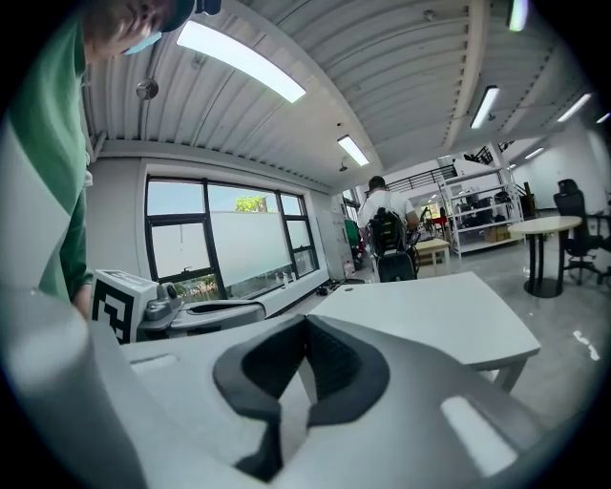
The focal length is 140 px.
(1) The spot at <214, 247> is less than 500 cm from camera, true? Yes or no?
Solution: yes
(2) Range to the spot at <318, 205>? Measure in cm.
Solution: around 394.9 cm
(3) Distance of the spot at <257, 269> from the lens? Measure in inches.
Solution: around 100.1 in
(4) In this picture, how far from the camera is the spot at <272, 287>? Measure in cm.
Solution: around 269.5 cm
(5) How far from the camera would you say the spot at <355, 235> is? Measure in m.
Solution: around 4.575 m
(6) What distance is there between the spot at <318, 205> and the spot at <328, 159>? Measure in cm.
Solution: around 135.6 cm
